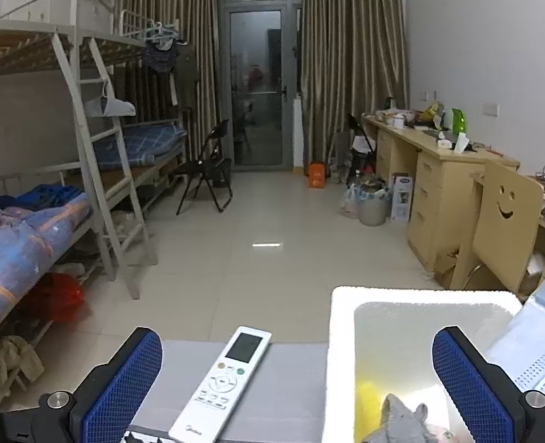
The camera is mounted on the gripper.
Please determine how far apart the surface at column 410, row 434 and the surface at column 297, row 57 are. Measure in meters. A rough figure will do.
3.7
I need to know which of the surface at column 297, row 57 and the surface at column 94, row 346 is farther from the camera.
surface at column 297, row 57
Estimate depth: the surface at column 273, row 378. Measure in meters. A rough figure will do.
0.4
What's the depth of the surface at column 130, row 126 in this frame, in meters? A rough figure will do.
3.2
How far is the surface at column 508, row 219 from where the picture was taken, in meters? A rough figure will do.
1.0
